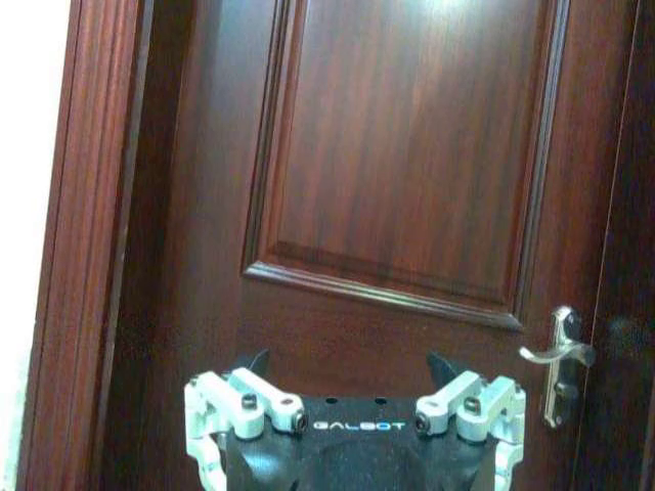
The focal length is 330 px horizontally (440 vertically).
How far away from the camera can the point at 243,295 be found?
1.588 ft

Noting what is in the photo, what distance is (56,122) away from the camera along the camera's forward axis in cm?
35.6

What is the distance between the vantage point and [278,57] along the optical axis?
1.587 ft

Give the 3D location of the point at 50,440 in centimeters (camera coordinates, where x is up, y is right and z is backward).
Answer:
(-15.8, -31.0, -35.9)

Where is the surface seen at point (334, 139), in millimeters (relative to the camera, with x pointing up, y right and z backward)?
(123, 2, -494)

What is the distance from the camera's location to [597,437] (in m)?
0.499

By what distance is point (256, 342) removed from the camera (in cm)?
48.7

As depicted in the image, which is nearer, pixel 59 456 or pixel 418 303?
pixel 59 456

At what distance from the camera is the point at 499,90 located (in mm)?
517

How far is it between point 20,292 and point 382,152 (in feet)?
1.546

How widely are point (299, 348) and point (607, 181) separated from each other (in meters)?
0.535

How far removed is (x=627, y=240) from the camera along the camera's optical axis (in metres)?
0.495

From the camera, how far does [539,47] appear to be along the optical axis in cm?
52.1

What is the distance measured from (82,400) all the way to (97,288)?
9.5 centimetres

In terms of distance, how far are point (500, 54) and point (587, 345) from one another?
37.7 cm

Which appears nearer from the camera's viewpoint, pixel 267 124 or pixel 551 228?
pixel 267 124

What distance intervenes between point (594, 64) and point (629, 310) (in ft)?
0.969

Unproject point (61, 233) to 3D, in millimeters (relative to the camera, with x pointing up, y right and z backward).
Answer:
(13, -296, -356)

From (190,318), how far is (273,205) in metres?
0.173

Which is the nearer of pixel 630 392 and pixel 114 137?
pixel 114 137

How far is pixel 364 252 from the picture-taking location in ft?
1.643
